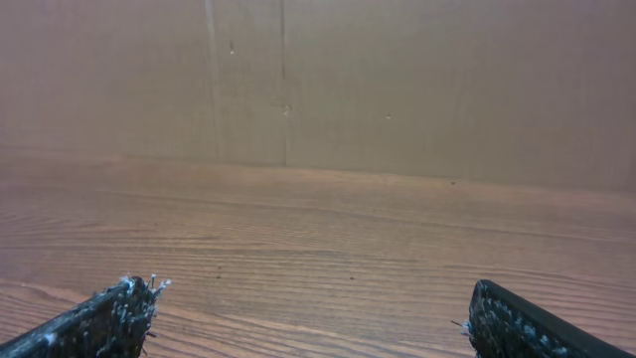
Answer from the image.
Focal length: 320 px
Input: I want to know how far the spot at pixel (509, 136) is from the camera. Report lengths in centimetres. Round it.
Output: 56 centimetres
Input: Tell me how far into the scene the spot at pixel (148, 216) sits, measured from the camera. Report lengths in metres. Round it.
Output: 0.49 metres
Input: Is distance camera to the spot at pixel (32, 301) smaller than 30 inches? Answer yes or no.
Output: yes
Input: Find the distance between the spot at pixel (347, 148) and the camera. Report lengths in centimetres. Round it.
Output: 62 centimetres
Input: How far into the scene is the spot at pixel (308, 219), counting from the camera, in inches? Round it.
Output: 19 inches
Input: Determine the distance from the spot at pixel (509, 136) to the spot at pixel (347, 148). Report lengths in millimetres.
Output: 285 millimetres
